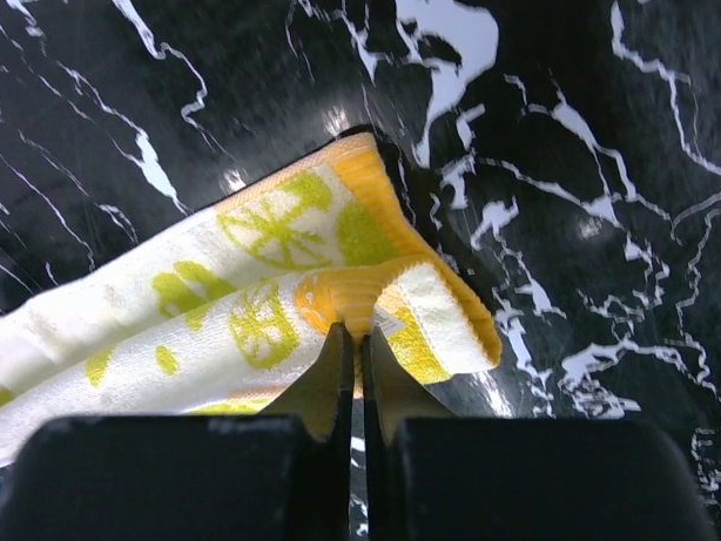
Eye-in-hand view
depth of the surface at column 712, row 296 relative to the surface at column 227, row 434, how much more
A rough figure will do. -> 125 millimetres.
Which has the lower depth value, the surface at column 329, row 411 or the surface at column 578, row 13? -> The surface at column 329, row 411.
How far from the camera would you say the surface at column 465, row 269 is? A rough figure will do. -> 178 millimetres.
Give me the range from the camera to the surface at column 423, row 230. A rough figure will do. -> 173 millimetres.
Check: the surface at column 352, row 178 nearer than 300 millimetres to camera? Return a boolean. -> True
Work out how far the surface at column 465, row 269 is from the surface at column 578, row 13. A rough figure will do. -> 90 millimetres.
Estimate the distance that separates the surface at column 423, row 230 and the surface at column 352, row 178. A rough figure will do. -> 33 millimetres.
